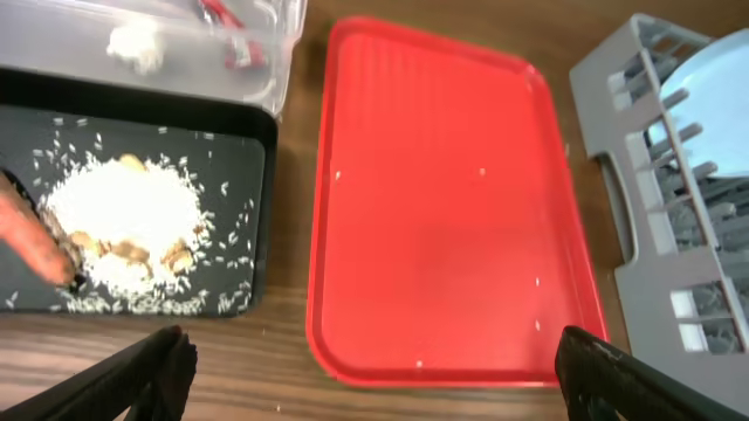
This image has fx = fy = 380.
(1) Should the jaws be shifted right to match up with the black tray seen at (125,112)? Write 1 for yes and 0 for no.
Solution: 0
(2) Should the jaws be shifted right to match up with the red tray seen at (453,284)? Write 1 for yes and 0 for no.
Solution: 1
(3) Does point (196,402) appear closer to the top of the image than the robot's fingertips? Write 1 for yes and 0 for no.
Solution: 0
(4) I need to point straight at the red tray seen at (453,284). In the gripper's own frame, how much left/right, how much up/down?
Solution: right 7.5 centimeters; down 15.0 centimeters
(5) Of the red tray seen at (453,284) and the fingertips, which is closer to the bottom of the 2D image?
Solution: the fingertips
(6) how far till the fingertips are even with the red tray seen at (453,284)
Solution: about 22.4 centimeters
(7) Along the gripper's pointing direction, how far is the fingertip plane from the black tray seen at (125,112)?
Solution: about 26.0 centimeters
